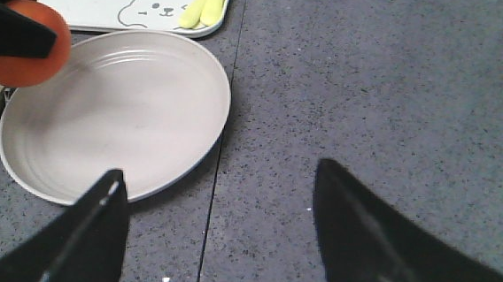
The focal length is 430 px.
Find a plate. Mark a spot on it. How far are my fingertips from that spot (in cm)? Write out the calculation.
Where the fingertips would meet: pixel (224, 195), depth ≈ 11.7 cm
Plate: pixel (137, 100), depth ≈ 40.6 cm
Ahead = object depth - fingertip depth = 40.6 - 11.7 = 28.9 cm
Right of the fingertips ≈ -8.0 cm
Down from the fingertips ≈ -1.1 cm
Total distance = √(ahead² + right² + down²) = √(28.9² + (-8.0)² + (-1.1)²) = 30.0 cm
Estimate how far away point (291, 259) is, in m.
0.29
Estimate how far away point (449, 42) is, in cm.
42.3
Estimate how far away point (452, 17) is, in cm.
45.1
